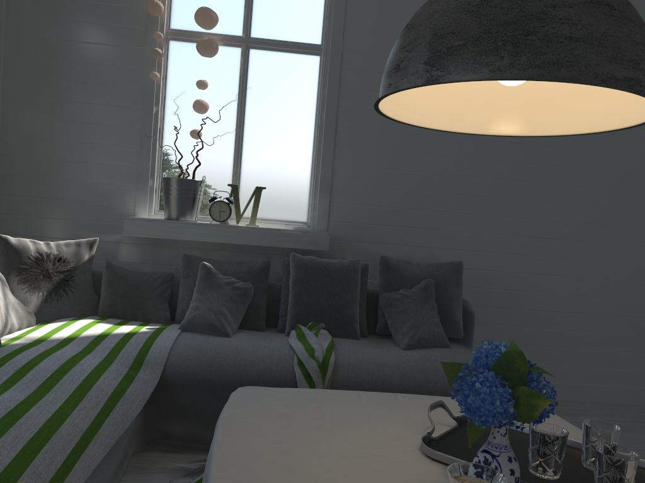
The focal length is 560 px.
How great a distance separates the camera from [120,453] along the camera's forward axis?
269 centimetres

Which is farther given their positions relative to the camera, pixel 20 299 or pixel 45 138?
pixel 45 138

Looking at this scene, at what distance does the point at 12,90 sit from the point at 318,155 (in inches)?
91.6

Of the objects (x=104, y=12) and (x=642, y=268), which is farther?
(x=642, y=268)

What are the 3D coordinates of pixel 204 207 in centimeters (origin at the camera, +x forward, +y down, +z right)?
(439, -34, -93)

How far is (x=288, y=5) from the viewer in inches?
171

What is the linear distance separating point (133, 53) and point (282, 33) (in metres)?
1.14

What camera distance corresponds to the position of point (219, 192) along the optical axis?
14.4 feet

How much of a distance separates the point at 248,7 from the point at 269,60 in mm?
424

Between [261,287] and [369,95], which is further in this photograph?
[369,95]

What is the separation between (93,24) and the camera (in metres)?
4.17

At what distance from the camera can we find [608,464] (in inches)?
50.1

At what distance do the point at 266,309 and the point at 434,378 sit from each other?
1326 millimetres

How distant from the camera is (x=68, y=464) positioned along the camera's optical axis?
2.00 m

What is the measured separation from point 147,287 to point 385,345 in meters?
1.68

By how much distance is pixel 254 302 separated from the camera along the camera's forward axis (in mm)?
3864

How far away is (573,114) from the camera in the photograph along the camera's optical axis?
1.43 metres

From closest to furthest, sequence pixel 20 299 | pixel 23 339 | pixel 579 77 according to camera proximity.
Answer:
pixel 579 77 < pixel 23 339 < pixel 20 299

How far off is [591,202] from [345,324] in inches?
93.1

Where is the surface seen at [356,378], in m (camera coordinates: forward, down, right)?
(3.14, 0.71, 0.19)

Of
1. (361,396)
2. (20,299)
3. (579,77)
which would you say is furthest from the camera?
(20,299)

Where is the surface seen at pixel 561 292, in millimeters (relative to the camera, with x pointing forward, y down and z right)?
(4582, 338, 1961)

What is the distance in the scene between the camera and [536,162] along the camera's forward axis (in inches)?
177
